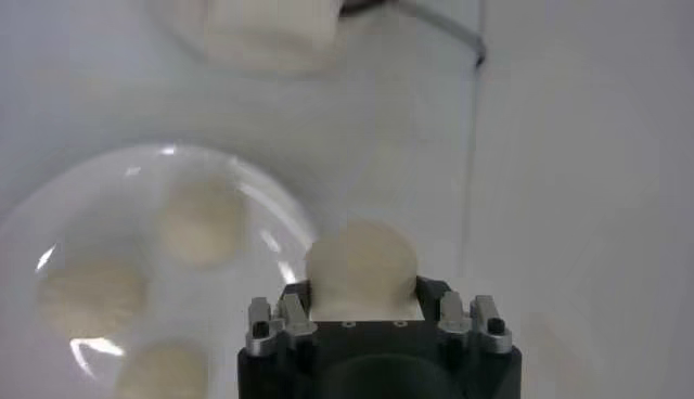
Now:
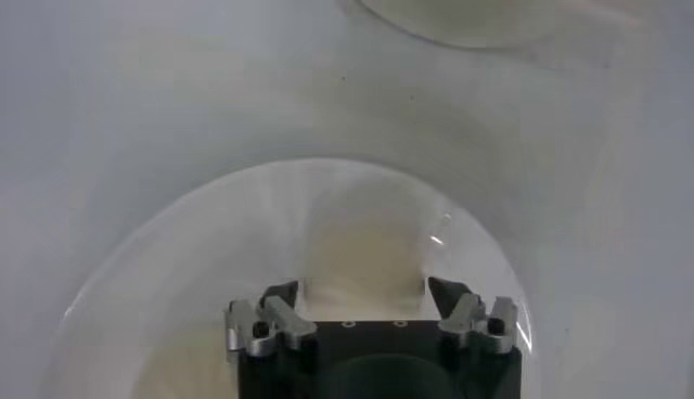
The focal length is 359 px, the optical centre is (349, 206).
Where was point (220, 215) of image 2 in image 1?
[98, 179]
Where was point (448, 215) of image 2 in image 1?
[256, 178]
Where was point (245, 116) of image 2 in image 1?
[119, 119]
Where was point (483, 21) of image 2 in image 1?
[287, 58]
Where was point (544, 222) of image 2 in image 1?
[338, 187]
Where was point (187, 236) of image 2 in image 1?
[75, 193]
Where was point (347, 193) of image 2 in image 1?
[186, 166]
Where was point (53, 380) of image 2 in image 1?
out of view
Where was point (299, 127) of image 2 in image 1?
[158, 126]
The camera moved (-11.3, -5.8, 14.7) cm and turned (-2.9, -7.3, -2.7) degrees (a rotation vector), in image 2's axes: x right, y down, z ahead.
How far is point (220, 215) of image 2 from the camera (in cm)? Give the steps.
Match in image 1: (98, 179)
Lens distortion: small
With the camera's turn undone = (98, 179) rotated by (2.9, 7.3, 2.7) degrees = (161, 153)
Parallax in y = 153 − 215 = -62 px
Pixels from centre = 153 − 206 = -53 px
Depth = (focal length × move down − pixels from centre × move ahead) ÷ parallax = (359 × (-5.8) − (-53) × 14.7) ÷ (-62) = (-2082.2 − (-779.1)) ÷ (-62) = -1303.1 ÷ (-62) = 21.0 cm
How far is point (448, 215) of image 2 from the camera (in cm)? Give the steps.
Match in image 1: (256, 178)
Lens distortion: small
With the camera's turn undone = (256, 178) rotated by (2.9, 7.3, 2.7) degrees = (305, 157)
Parallax in x = 305 − 448 = -143 px
Pixels from centre = 305 − 349 = -44 px
Depth = (focal length × move right − pixels from centre × move ahead) ÷ parallax = (359 × (-11.3) − (-44) × 14.7) ÷ (-143) = (-4056.7 − (-646.8)) ÷ (-143) = -3409.9 ÷ (-143) = 23.8 cm
